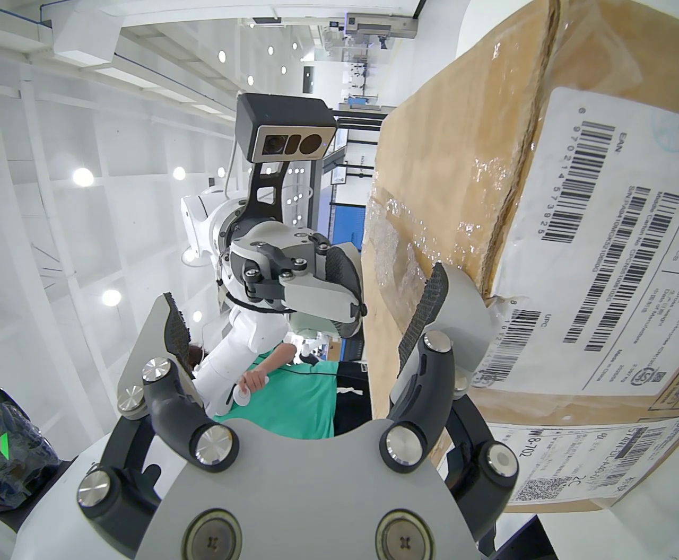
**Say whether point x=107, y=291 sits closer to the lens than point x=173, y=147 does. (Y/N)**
Y

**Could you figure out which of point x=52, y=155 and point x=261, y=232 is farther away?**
point x=52, y=155

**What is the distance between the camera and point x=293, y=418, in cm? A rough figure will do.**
80

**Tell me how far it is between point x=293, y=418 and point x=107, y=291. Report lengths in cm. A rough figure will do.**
371

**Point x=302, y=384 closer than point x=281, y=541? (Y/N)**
N

